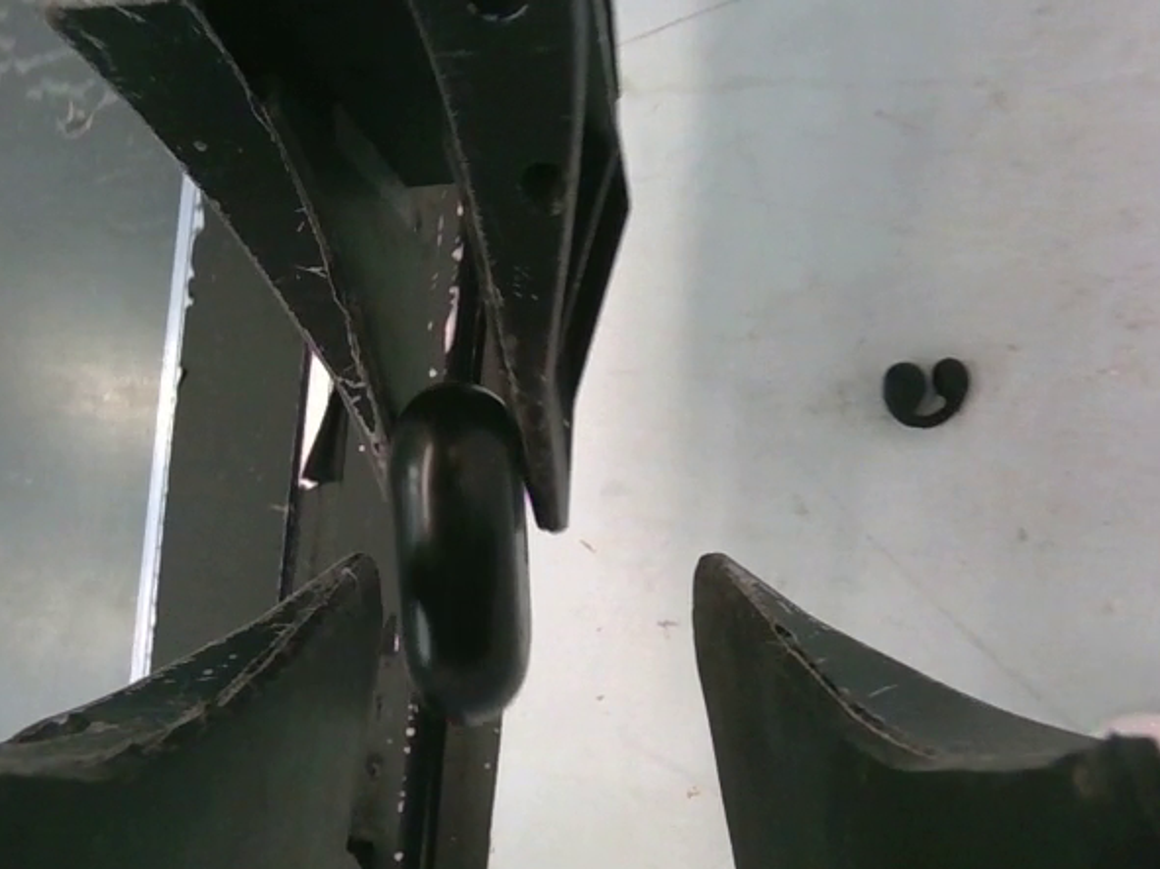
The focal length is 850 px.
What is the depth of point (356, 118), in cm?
15.9
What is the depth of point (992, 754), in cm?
6.3
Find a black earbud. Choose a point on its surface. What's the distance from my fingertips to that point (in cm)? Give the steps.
Where the fingertips would meet: at (532, 574), depth ≈ 14.9 cm
Black earbud: at (901, 381), depth ≈ 27.2 cm
Forward = object depth − fingertip depth = 27.2 − 14.9 = 12.3 cm
Right of the fingertips ≈ 11.8 cm
Down from the fingertips ≈ -4.7 cm
Distance = √(forward² + right² + down²) = √(12.3² + 11.8² + (-4.7)²) = 17.7 cm
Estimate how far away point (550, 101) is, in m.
0.118
